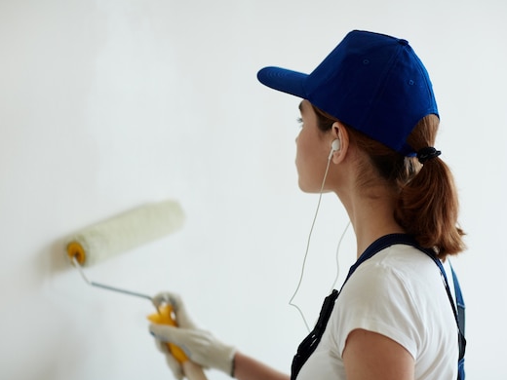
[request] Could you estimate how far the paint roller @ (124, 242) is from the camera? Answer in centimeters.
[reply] I'd estimate 133.7 centimeters.
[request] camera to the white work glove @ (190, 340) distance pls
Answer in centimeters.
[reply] The white work glove @ (190, 340) sits about 138.8 centimeters away.
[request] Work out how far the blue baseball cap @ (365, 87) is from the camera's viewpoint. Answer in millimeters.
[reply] It's 1148 millimeters away.
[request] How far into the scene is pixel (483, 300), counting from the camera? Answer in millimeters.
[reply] Depth: 1897 millimeters.
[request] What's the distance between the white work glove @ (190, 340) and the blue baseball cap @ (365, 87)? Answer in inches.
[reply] Close to 19.3 inches.
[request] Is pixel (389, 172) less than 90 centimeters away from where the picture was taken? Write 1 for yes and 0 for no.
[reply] 0
